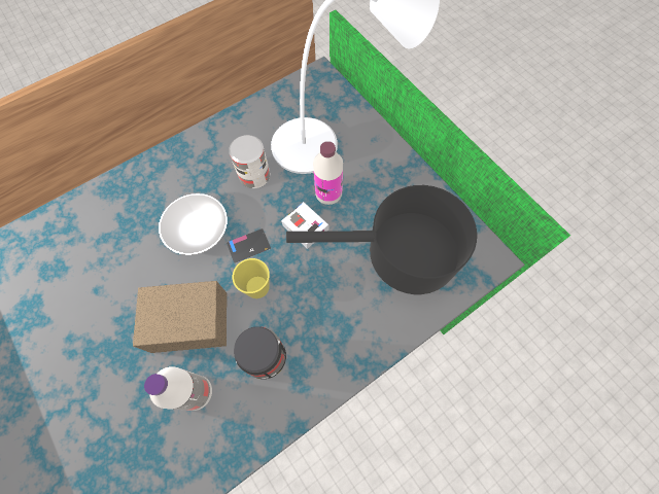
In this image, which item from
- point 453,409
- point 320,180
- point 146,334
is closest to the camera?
point 146,334

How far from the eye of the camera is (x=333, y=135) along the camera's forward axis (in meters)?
1.000

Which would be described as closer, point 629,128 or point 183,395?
point 183,395

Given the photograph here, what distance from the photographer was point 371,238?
2.587ft

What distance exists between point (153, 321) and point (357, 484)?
3.504 feet

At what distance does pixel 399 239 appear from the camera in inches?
35.65

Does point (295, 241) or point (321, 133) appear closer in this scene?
point (295, 241)

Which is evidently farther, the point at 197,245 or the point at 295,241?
the point at 197,245

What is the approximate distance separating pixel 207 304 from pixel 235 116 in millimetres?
521

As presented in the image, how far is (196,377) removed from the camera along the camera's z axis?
719 mm

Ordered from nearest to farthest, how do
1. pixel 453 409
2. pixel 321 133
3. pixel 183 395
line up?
pixel 183 395
pixel 321 133
pixel 453 409

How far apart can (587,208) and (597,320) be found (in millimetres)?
521

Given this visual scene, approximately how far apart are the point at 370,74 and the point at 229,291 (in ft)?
2.096

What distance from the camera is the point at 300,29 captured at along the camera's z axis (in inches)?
42.77

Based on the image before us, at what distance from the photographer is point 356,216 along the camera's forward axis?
933 mm

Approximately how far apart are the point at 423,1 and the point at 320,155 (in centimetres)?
31.6

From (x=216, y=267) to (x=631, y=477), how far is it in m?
1.617

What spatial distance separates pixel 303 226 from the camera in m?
0.894

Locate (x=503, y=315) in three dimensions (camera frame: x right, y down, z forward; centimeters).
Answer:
(70.9, 28.0, 167.5)

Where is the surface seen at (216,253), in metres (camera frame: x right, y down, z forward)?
(-0.248, 0.015, 0.901)

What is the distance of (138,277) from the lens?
881 mm

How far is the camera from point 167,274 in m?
0.883

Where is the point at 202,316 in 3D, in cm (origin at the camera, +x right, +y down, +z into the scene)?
(-23.6, 12.9, 76.1)
